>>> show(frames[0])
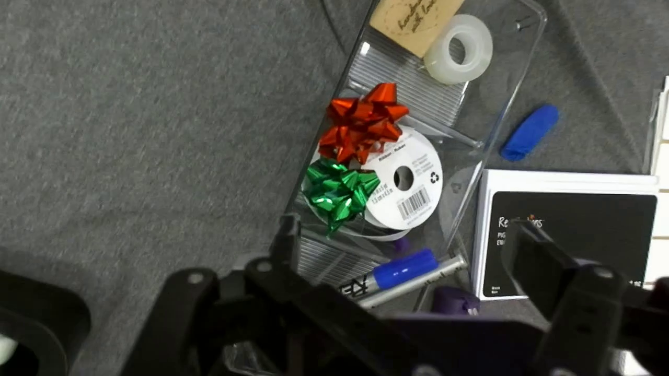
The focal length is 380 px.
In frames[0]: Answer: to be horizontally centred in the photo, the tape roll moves left.
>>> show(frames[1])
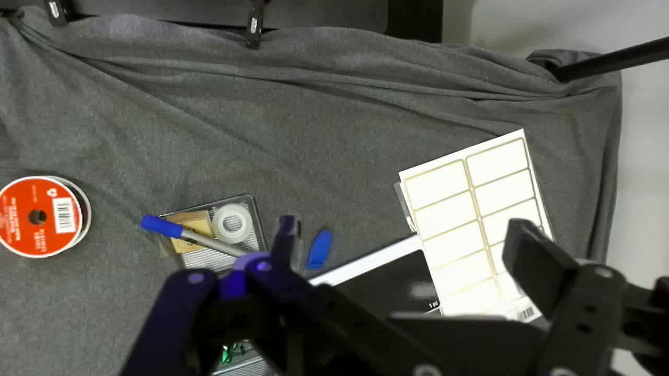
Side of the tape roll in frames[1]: left.
